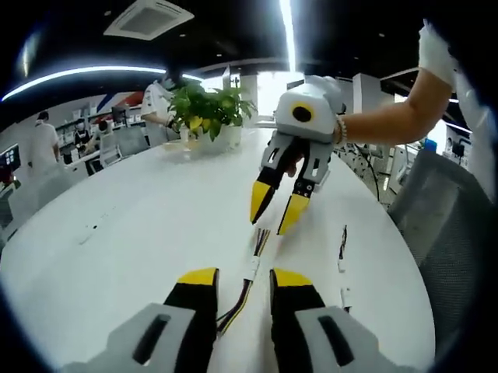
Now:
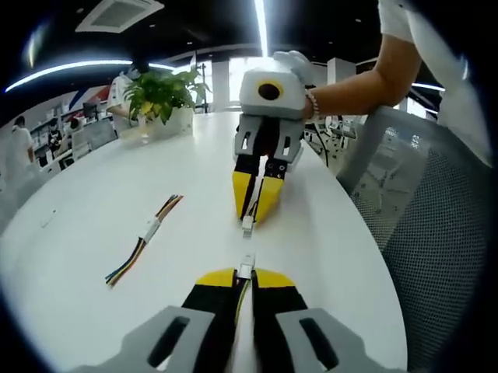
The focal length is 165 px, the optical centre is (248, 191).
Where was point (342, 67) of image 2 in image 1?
[367, 82]
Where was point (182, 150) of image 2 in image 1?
[240, 172]
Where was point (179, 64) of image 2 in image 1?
[208, 75]
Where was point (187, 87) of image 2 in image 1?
[236, 104]
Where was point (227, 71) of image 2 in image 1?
[255, 84]
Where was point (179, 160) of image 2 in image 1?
[243, 185]
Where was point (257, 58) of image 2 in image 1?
[284, 73]
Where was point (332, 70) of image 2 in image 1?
[358, 86]
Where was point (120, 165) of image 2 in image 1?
[170, 181]
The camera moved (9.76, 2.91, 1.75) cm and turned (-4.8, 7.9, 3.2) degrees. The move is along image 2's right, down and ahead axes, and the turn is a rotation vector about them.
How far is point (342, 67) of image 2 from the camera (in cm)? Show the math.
Match in image 1: (367, 82)
Lens distortion: too large to triangulate
Depth by eye ≈ 291.5 cm
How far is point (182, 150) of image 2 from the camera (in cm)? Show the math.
Match in image 1: (240, 172)
Lens distortion: too large to triangulate
Depth by eye ≈ 43.2 cm
